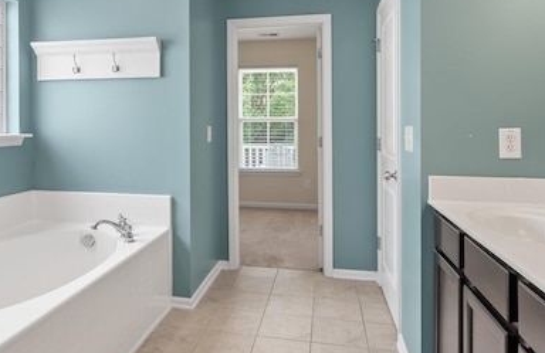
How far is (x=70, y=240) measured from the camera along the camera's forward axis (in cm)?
274

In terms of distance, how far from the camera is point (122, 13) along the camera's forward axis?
9.11ft

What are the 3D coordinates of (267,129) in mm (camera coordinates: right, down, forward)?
(-95, -708, 6395)

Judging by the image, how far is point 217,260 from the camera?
3712mm

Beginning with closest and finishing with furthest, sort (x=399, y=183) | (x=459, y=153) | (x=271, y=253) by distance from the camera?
(x=459, y=153) < (x=399, y=183) < (x=271, y=253)

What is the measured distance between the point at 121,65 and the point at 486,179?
2.22 metres

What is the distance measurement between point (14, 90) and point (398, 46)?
98.7 inches

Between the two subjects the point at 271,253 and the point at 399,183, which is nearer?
the point at 399,183

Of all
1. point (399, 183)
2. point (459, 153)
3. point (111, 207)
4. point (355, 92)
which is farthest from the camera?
point (355, 92)

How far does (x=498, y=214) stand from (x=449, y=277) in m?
0.30

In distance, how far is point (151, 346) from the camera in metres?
2.43

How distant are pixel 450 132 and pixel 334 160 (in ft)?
5.60

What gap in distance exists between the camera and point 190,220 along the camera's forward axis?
2.91 m

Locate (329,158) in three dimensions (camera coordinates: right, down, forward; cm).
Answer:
(45, -16, 361)

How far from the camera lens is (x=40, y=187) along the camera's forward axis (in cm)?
298

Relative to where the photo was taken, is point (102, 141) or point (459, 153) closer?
point (459, 153)

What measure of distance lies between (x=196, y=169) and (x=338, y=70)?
1440 millimetres

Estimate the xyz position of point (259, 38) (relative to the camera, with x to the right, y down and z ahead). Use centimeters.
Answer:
(-20, -197, 602)

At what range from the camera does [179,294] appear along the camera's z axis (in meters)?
2.97

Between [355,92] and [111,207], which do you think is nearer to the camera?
[111,207]

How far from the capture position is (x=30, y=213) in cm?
294

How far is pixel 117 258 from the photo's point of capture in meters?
2.26

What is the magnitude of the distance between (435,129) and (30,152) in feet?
8.63
